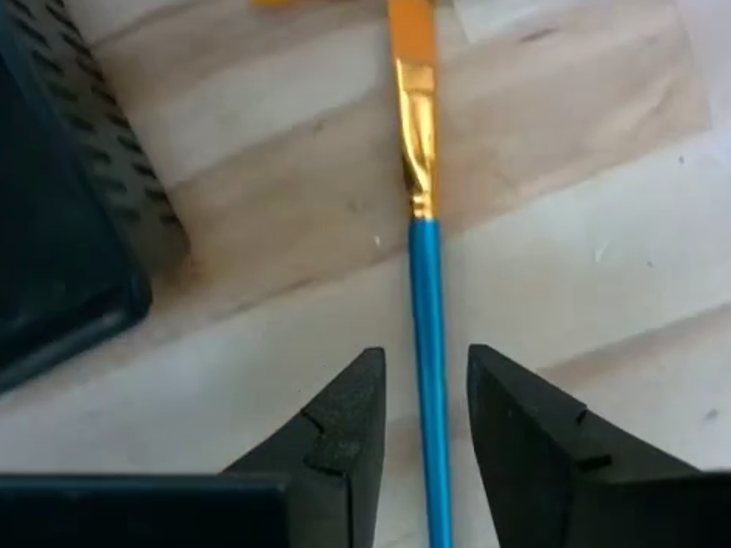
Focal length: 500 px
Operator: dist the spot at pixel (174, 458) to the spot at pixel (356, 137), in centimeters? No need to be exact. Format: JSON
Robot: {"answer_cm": 11}
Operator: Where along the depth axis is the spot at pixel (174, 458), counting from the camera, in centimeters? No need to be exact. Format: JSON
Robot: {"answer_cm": 15}
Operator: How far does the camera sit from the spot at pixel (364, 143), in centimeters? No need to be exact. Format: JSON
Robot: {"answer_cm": 13}
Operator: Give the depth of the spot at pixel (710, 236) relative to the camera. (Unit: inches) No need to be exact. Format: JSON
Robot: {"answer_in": 5}
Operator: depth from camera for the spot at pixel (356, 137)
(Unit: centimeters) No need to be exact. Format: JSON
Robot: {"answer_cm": 13}
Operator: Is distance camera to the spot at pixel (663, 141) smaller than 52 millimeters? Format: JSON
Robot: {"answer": false}
